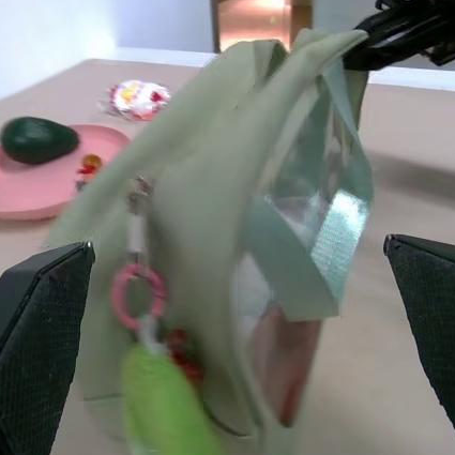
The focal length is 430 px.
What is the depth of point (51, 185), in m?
0.47
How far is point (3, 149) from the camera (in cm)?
47.7
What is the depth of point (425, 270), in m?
0.09
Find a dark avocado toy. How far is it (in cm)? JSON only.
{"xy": [30, 139], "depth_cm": 47.8}
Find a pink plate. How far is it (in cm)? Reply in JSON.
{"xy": [2, 187], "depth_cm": 47.4}
